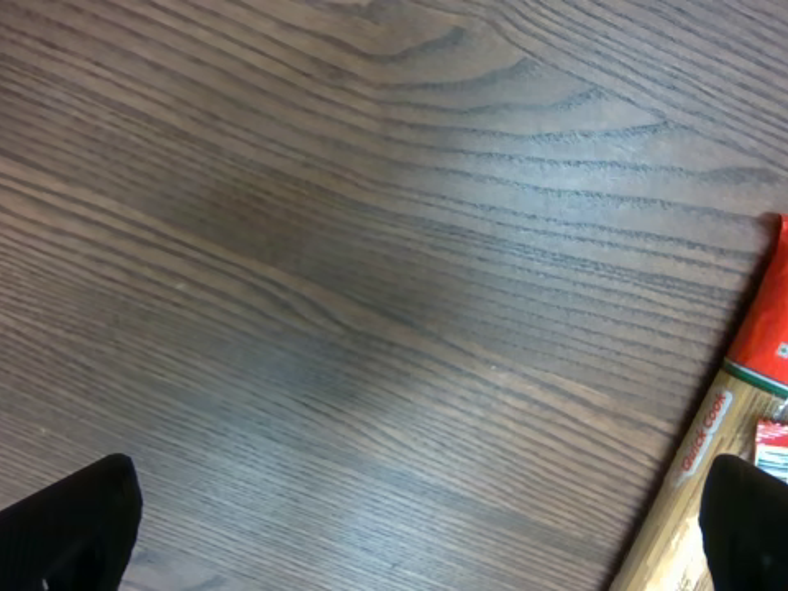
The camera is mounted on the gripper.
What distance is the barcode from the robot's fingertips? -> Around 19.3 cm
